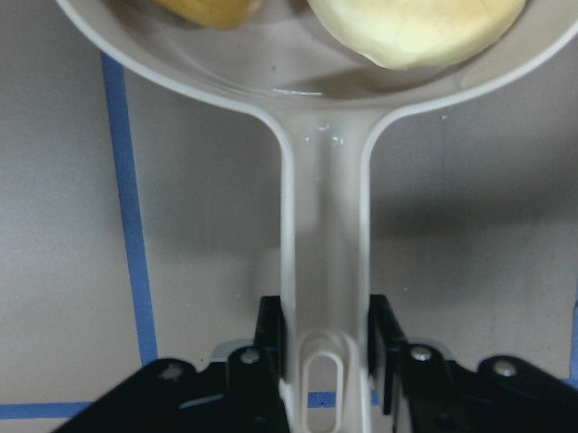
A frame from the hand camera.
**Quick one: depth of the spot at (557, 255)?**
22.6 cm

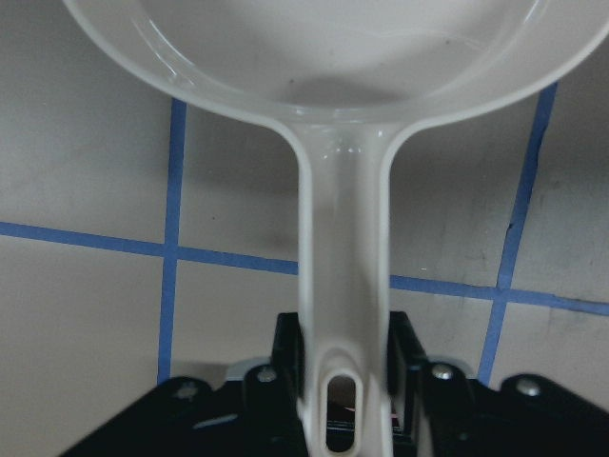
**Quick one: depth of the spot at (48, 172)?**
30.8 cm

